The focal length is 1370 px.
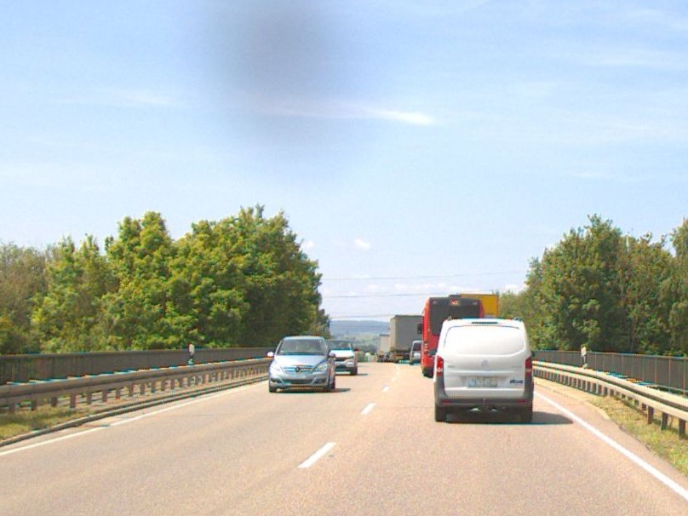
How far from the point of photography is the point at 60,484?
1504 cm

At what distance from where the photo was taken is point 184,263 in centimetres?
7668

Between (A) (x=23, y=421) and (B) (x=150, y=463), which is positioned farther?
(A) (x=23, y=421)

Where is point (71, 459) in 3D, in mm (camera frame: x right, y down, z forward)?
(-3510, 2509, 18431)

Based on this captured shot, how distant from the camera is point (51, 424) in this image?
2398 cm

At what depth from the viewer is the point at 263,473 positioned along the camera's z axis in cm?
1597

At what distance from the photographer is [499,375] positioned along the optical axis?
80.6 ft

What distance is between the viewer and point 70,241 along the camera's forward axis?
77977mm

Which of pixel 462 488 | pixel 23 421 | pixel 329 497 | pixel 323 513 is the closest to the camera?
pixel 323 513

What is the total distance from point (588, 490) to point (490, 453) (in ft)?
15.9

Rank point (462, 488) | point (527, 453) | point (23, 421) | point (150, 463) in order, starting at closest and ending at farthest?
1. point (462, 488)
2. point (150, 463)
3. point (527, 453)
4. point (23, 421)

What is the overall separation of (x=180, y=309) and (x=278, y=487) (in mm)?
60592

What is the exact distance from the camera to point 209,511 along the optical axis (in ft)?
40.6

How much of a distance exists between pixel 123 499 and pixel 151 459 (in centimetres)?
464

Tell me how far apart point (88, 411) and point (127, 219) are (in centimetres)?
5181

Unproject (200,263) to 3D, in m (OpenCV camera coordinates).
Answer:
(-7.64, 0.34, 75.80)

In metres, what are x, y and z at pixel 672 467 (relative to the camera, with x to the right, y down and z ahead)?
(4.00, 2.44, 16.40)

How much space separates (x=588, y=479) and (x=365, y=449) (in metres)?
4.95

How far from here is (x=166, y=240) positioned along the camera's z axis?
77805mm

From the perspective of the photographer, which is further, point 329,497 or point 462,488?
point 462,488

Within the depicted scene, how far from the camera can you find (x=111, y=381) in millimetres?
30782

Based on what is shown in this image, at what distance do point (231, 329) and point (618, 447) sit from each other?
57020mm

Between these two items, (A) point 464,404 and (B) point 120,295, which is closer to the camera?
(A) point 464,404
